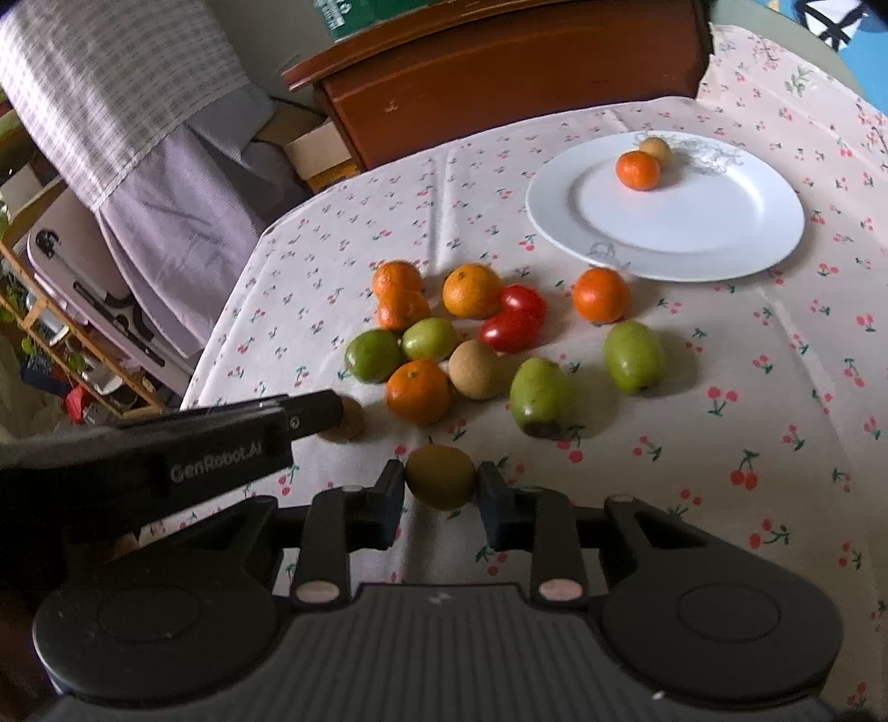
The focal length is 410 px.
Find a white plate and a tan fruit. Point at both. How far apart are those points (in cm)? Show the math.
White plate: pixel (720, 216), depth ≈ 20.9 cm
Tan fruit: pixel (439, 475), depth ≈ 13.4 cm
Gap in the image plane ≈ 22.8 cm
Depth gap = 20.9 − 13.4 = 7.5 cm
Distance = √(gap in the image plane² + depth gap²) = √(22.8² + 7.5²) = 24.0 cm
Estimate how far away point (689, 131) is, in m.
0.290
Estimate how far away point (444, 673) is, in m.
0.041
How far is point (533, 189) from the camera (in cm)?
27.7
